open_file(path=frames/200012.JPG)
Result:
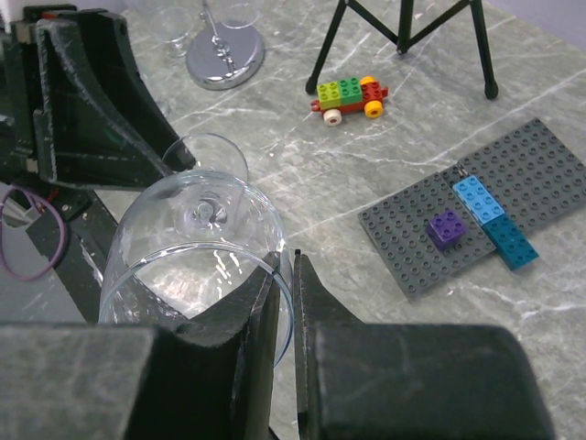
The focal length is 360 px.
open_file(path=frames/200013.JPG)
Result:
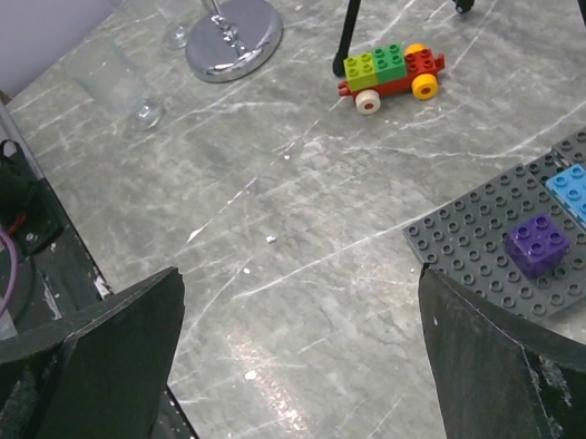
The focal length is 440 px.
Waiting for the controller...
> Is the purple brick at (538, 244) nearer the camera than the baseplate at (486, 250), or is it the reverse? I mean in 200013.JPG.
The purple brick.
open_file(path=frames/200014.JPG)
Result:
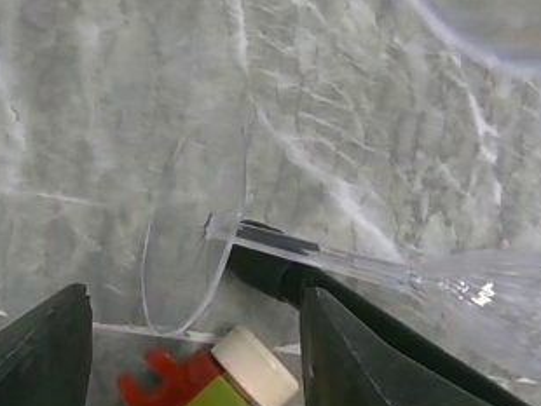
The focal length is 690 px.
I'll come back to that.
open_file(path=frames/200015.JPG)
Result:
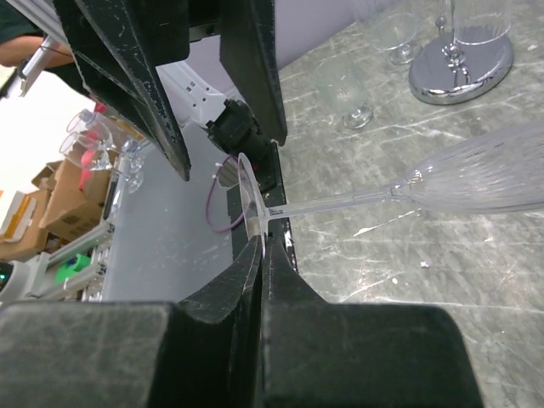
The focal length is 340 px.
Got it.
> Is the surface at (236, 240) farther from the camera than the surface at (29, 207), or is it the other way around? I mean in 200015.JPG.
The surface at (29, 207).
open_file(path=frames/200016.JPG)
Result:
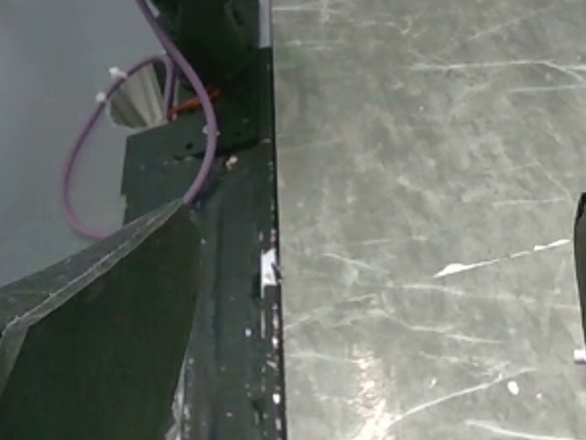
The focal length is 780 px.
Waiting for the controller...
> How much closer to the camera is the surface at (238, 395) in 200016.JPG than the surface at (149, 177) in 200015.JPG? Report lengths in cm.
41.0 centimeters.
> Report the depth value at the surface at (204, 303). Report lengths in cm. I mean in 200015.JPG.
7.6 centimeters.
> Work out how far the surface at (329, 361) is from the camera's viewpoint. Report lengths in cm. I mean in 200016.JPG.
48.8 centimeters.
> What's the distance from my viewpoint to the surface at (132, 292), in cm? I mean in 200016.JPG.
12.0 centimeters.
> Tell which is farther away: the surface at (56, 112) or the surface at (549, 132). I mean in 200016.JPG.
The surface at (56, 112).
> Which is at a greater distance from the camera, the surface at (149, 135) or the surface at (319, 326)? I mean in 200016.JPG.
The surface at (149, 135).
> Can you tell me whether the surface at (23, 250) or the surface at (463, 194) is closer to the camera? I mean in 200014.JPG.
The surface at (23, 250).
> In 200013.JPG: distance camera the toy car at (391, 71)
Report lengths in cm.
46.5 centimeters.
